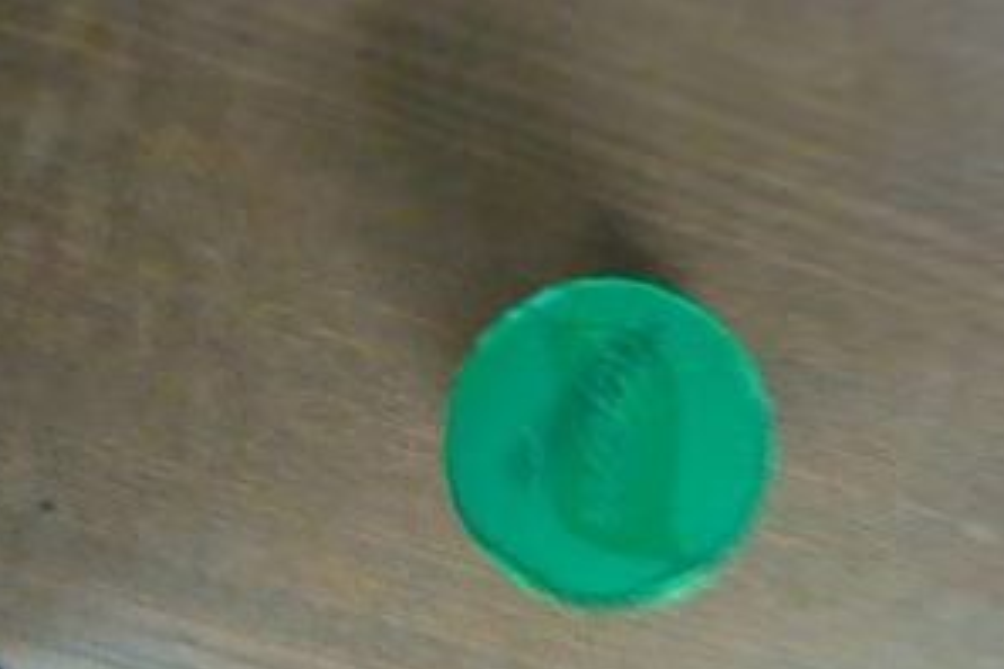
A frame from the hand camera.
**will need to grip the green-lidded jar, how wide is it
(in millimetres)**
Roughly 64 millimetres

**i need the depth for the green-lidded jar
(in millimetres)**
Roughly 218 millimetres

